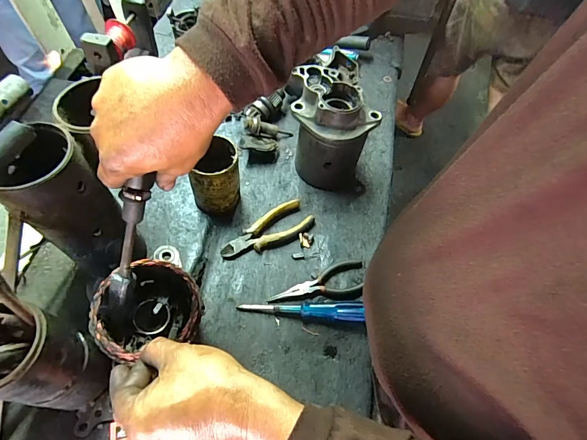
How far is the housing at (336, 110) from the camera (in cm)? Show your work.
Opposite edges: (335, 47), (346, 188)
Real size across the view ≈ 23.1 cm
Size in pixels = sqrt((346 - 335)^2 + (188 - 47)^2) = 141 px
Focal length ≈ 350 px
Depth = focal length * real size / size in pixels = 350 * 23.1 / 141 = 57.3 cm
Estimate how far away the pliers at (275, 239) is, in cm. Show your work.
Opposite edges: (222, 258), (300, 201)
Real size across the view ≈ 15.7 cm
Size in pixels = sqrt((300 - 222)^2 + (258 - 201)^2) = 97 px
Depth = focal length * real size / size in pixels = 350 * 15.7 / 97 = 56.6 cm
